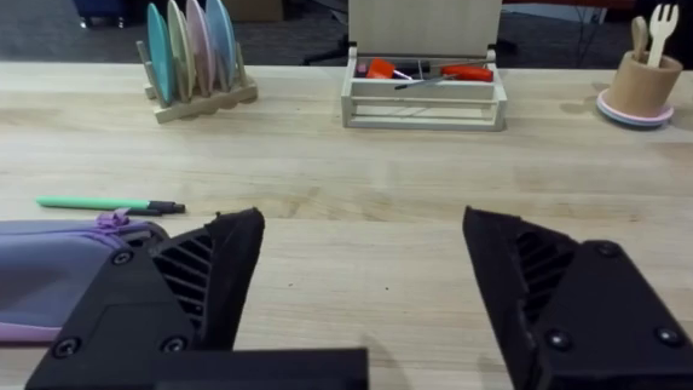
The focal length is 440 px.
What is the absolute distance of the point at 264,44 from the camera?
111.36 inches

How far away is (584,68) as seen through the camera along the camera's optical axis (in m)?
2.33

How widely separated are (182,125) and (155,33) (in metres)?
0.10

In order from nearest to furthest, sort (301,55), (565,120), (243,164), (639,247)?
(639,247) < (243,164) < (565,120) < (301,55)

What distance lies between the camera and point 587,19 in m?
2.83

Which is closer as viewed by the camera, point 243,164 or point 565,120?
point 243,164

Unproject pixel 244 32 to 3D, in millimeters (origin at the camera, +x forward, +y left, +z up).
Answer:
(2999, 687, 1104)

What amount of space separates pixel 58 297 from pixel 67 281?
0.01 meters

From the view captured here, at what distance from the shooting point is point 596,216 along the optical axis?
15.51 inches

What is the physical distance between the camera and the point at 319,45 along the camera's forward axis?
278.5 cm

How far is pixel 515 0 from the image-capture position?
121.0 centimetres

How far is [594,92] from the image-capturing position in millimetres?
562

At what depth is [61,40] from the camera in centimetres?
299.4

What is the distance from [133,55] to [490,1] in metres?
2.79

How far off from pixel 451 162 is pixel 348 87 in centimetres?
14.6

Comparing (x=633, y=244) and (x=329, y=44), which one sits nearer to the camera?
(x=633, y=244)

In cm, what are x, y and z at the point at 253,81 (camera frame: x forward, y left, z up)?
(59.0, 12.4, 15.1)

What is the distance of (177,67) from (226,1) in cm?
288.1

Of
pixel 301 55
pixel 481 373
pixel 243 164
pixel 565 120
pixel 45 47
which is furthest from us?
pixel 45 47

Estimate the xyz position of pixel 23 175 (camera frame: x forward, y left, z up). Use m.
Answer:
(0.471, 0.335, 0.021)

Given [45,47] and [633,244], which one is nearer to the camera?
[633,244]

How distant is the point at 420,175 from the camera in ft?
1.47

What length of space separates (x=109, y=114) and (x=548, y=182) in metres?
0.52
